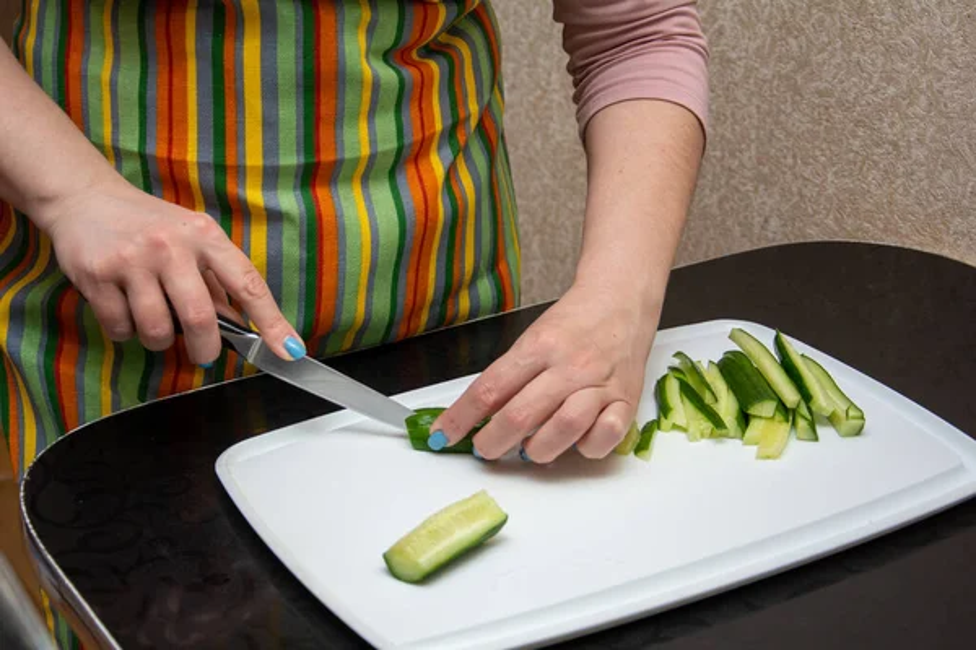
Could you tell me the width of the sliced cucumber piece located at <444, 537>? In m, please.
about 0.028m

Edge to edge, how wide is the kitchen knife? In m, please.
about 0.020m

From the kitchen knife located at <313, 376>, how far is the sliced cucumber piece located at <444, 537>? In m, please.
about 0.195m

